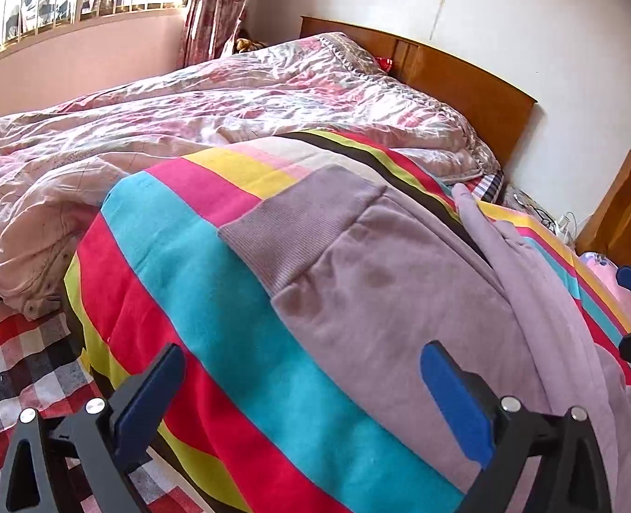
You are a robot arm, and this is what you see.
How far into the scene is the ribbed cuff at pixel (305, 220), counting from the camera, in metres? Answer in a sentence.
I'd say 0.208 metres.
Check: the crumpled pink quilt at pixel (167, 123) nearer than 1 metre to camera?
Yep.
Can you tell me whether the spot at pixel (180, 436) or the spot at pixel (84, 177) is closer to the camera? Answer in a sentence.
The spot at pixel (180, 436) is closer.
